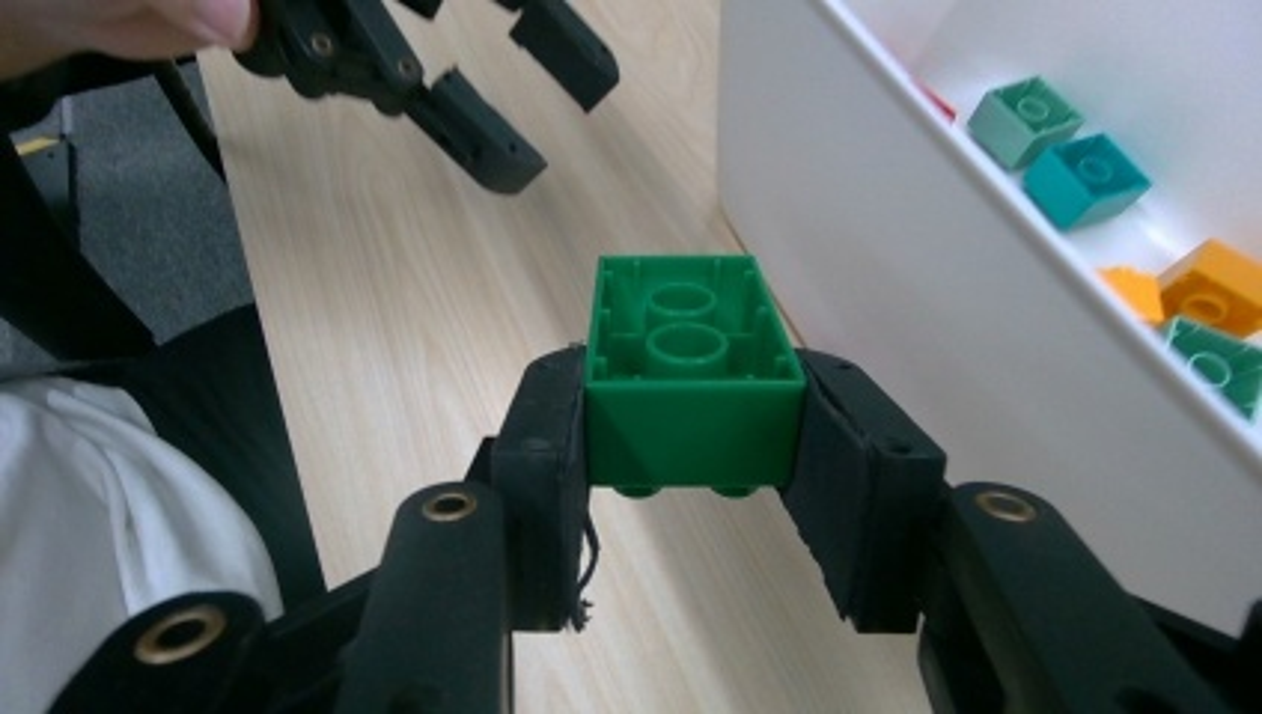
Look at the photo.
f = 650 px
Grasp planning: width of the green brick located at (x=686, y=370) in centimeters? approx. 3.1 centimeters
What is the depth value of the green brick located at (x=686, y=370) in centimeters? approx. 9.3 centimeters
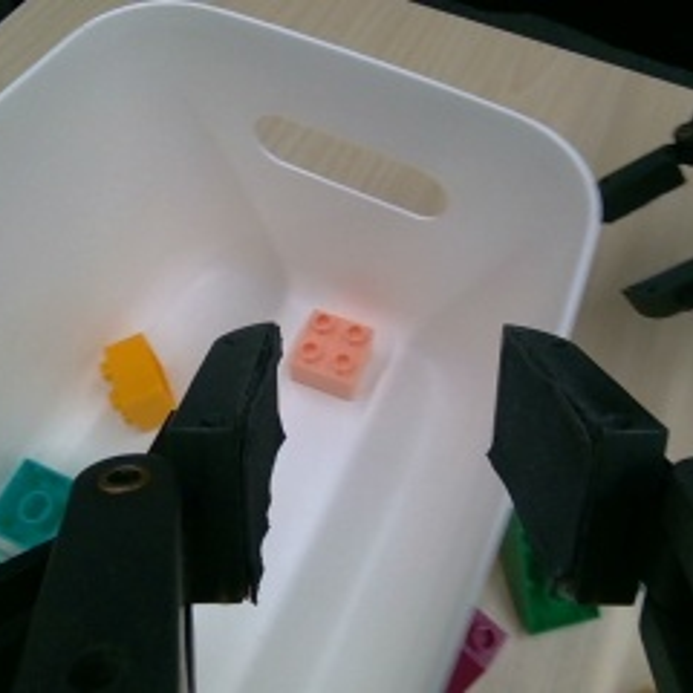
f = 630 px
Grasp planning: width of the peach brick located at (x=330, y=350) in centimeters? approx. 3.5 centimeters
What is the depth value of the orange brick located at (x=137, y=379) in centimeters? approx. 27.0 centimeters
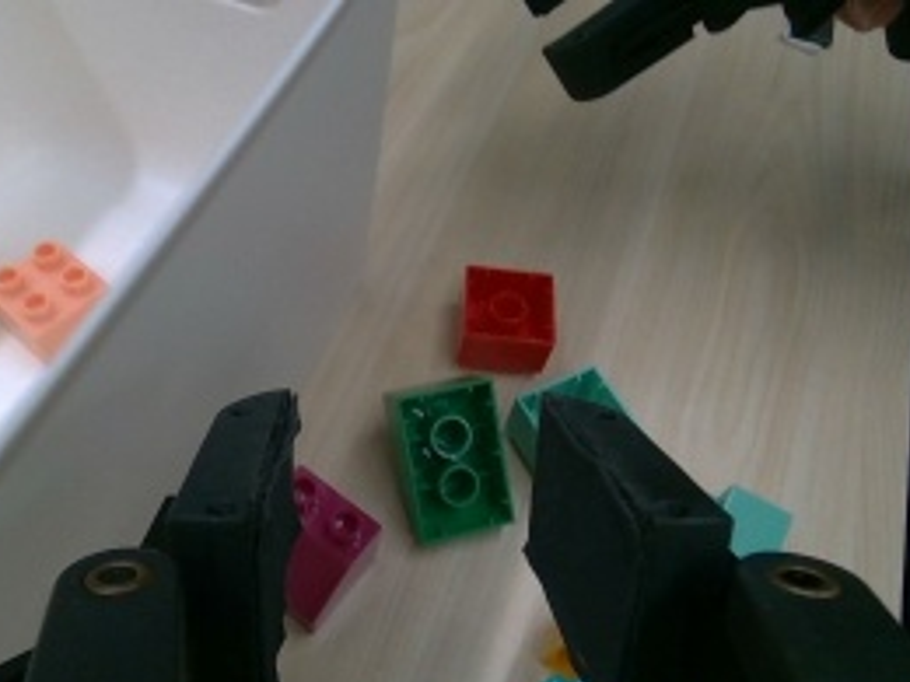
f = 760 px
Grasp planning: width of the red brick located at (x=509, y=316) in centimeters? approx. 3.2 centimeters
What is the depth value of the red brick located at (x=509, y=316) in centimeters? approx. 27.7 centimeters
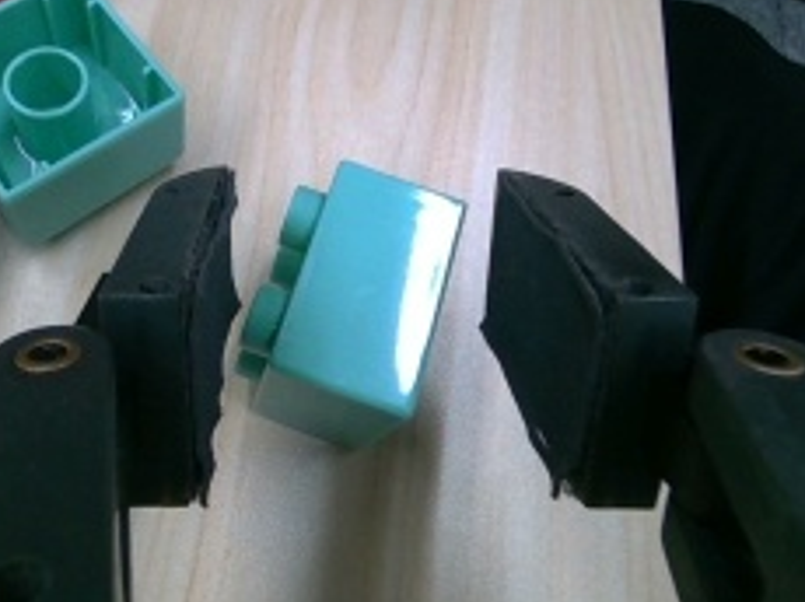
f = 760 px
Grasp planning: width of the light teal brick located at (x=355, y=299) in centimeters? approx. 2.4 centimeters
What is the depth value of the light teal brick located at (x=355, y=299) in centimeters? approx. 10.0 centimeters
